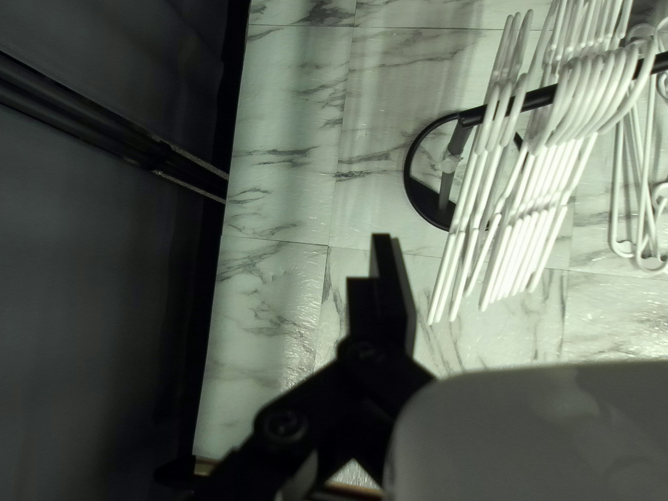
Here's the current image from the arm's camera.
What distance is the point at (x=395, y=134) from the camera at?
About 69.2 centimeters.
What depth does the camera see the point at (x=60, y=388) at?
About 57.9 centimeters.
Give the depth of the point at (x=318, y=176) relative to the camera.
About 70.5 centimeters.
